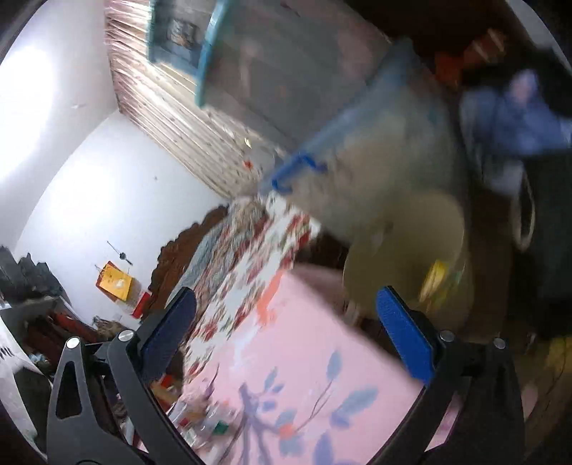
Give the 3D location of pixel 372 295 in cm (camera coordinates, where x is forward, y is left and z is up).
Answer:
(32.3, -13.9, -10.5)

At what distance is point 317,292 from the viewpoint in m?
0.386

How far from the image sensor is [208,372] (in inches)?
20.28

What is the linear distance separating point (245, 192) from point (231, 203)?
1.581 feet

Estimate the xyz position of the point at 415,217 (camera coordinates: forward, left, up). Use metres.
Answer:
(0.356, -0.238, 0.024)

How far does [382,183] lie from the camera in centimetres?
37.1

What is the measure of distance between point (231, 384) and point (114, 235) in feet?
8.206

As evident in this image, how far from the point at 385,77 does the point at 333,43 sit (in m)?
0.129

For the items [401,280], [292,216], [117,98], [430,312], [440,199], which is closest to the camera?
[430,312]

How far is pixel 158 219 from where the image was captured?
2.288m

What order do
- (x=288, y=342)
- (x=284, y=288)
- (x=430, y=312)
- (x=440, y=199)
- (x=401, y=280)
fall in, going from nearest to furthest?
(x=430, y=312)
(x=440, y=199)
(x=288, y=342)
(x=401, y=280)
(x=284, y=288)

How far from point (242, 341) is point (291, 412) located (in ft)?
1.020

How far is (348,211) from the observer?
1.650ft

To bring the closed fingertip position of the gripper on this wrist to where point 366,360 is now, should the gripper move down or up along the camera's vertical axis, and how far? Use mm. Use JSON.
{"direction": "down", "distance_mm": 104}

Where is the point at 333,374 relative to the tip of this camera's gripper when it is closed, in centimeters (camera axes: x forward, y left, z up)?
(9.1, -5.6, -13.7)

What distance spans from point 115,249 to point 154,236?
54.0 cm

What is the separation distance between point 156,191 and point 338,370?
2.728 metres

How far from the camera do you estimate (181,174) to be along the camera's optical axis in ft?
8.120

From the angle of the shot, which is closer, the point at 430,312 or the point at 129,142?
the point at 430,312

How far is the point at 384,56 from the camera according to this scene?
30.9cm

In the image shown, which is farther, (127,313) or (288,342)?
(127,313)

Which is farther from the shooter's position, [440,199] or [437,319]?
[440,199]

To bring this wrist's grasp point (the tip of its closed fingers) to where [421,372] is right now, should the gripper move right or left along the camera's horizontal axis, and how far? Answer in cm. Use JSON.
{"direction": "right", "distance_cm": 4.8}

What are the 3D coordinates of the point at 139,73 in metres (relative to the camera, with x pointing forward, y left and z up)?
(1.259, 1.311, 1.404)

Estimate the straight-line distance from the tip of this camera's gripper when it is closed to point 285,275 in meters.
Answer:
0.426

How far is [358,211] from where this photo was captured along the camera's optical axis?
48.1cm

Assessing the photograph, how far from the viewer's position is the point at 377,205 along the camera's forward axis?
428 millimetres
